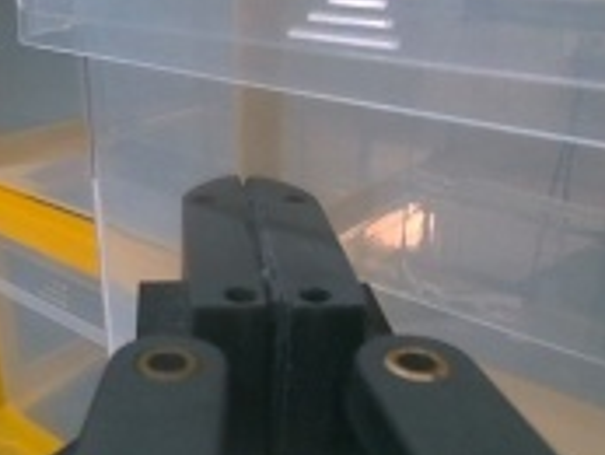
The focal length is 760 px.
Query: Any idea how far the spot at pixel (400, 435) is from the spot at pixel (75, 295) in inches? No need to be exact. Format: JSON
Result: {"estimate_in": 7}
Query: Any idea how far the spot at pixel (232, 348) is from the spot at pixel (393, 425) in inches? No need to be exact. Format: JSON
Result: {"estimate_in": 1}
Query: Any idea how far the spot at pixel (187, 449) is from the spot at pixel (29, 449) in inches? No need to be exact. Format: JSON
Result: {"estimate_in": 9}
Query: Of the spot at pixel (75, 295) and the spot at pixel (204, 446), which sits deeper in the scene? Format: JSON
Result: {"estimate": "spot at pixel (75, 295)"}
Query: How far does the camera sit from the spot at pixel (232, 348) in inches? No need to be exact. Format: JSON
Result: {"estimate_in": 3}
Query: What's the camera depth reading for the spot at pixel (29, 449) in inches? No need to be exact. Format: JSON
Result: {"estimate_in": 10}
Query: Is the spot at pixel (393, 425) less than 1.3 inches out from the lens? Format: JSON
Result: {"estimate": false}
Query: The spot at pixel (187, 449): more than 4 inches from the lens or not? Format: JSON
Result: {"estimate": false}
